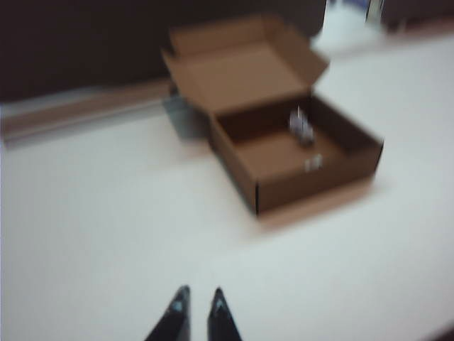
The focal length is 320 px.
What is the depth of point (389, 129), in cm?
60.1
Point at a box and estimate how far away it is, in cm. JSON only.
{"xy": [246, 70], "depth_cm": 65.7}
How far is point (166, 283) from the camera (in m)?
0.379
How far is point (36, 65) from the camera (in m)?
0.681
